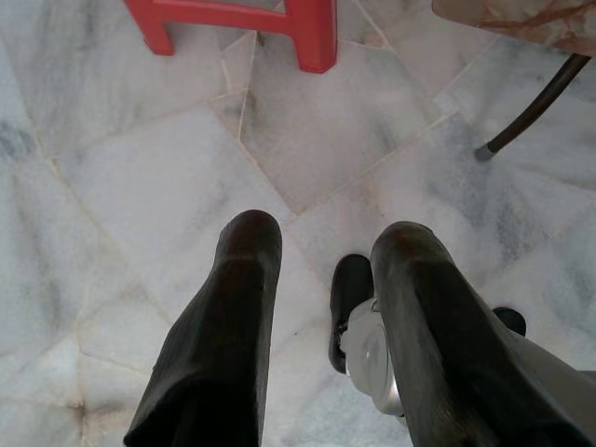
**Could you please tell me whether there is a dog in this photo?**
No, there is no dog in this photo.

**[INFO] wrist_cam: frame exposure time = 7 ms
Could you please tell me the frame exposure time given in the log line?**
The frame exposure time in the log line is 7 ms.

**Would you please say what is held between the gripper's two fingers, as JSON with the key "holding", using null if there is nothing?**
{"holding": null}

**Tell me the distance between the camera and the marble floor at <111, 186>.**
It's about 0.666 m away.

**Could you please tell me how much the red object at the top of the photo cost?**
I'm sorry, but I can't tell its price from the photo.

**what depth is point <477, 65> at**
The depth is 0.652 m.

